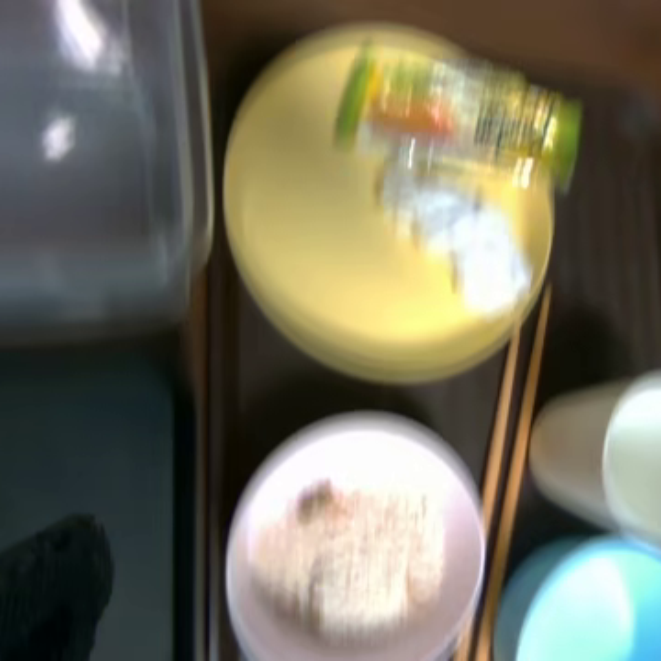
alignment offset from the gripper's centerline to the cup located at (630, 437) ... 0.121 metres right, 0.106 metres down.
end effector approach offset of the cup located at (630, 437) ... 0.172 metres.
